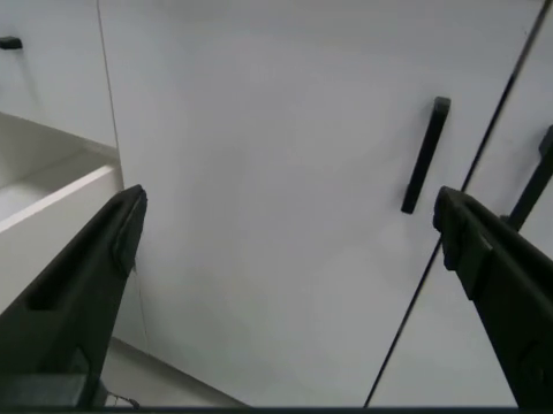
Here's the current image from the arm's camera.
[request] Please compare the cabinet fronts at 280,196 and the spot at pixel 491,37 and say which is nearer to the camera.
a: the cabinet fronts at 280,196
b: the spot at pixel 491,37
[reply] b
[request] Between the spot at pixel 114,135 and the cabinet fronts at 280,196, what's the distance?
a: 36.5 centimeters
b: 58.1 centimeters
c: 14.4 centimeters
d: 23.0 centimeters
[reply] d
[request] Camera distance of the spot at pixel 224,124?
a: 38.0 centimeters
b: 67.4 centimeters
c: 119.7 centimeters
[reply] a
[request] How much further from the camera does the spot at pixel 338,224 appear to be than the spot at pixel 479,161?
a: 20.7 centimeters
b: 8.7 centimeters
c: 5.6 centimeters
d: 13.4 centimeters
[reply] b
